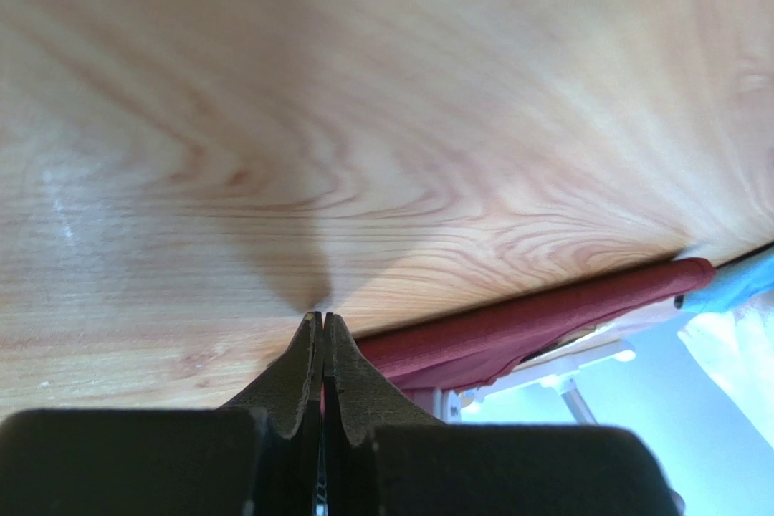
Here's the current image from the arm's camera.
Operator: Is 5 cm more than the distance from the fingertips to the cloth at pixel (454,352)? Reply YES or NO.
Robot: NO
